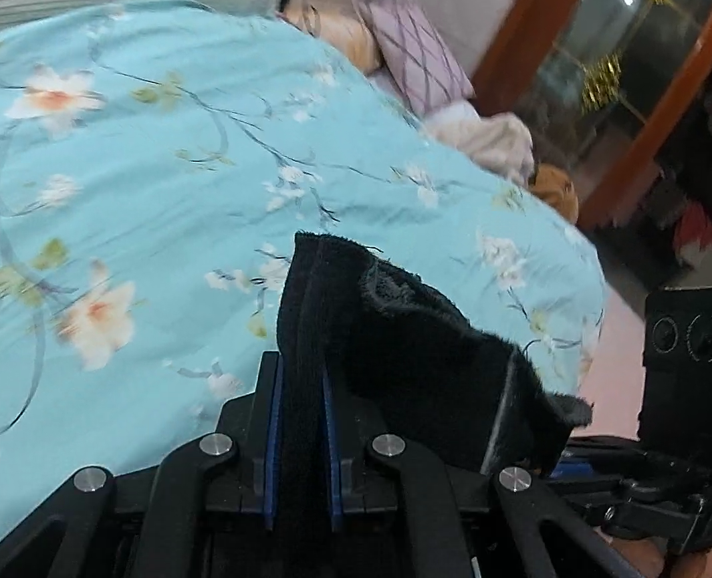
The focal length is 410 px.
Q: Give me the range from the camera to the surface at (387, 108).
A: 23.6 inches
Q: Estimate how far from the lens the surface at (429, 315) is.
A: 4.2 inches
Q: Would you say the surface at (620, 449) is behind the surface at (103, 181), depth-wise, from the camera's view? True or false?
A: False
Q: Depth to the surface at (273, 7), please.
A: 24.7 inches
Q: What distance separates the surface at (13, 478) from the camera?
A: 5.8 inches
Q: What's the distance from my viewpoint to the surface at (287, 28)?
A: 23.2 inches
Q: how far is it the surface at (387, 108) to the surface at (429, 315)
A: 22.5 inches
